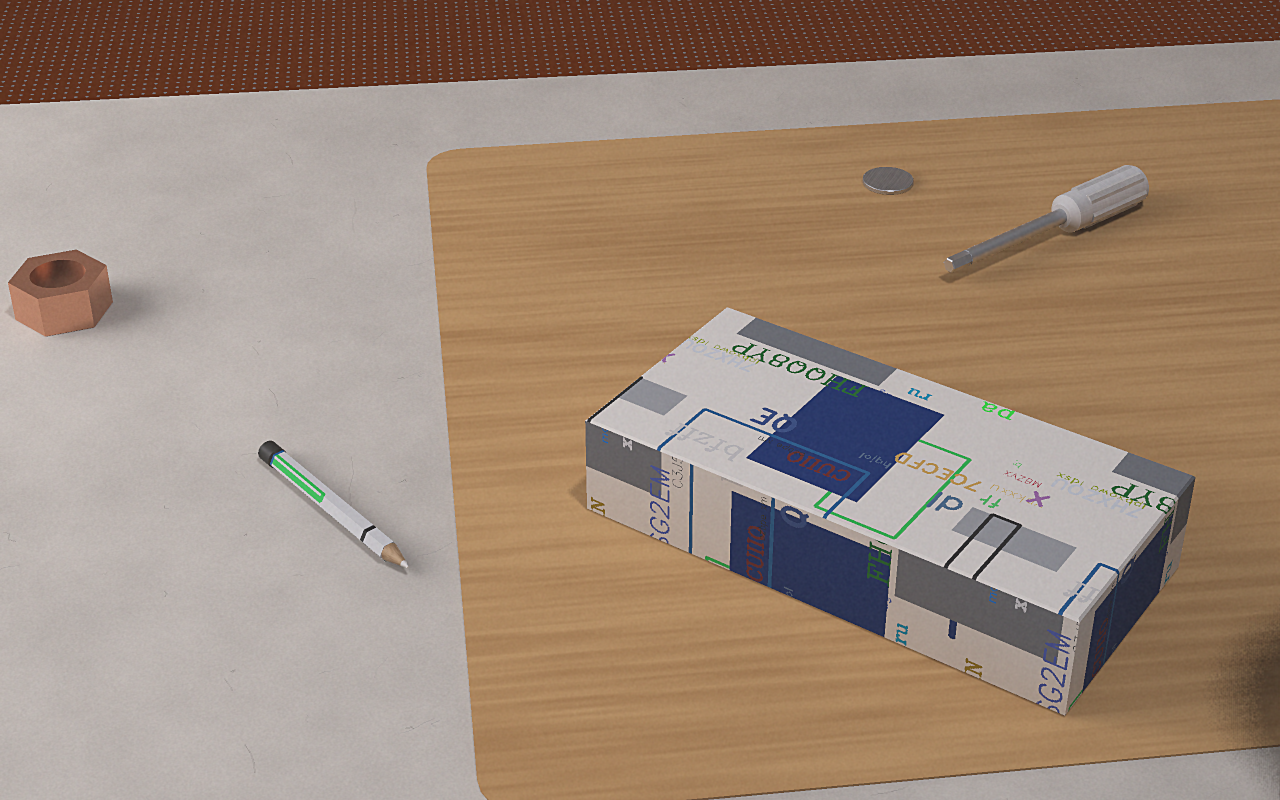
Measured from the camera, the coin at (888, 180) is 87 cm away.
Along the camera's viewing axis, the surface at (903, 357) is 76 cm out.
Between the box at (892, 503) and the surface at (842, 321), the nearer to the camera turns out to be the box at (892, 503).
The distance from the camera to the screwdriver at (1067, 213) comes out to 83 cm.
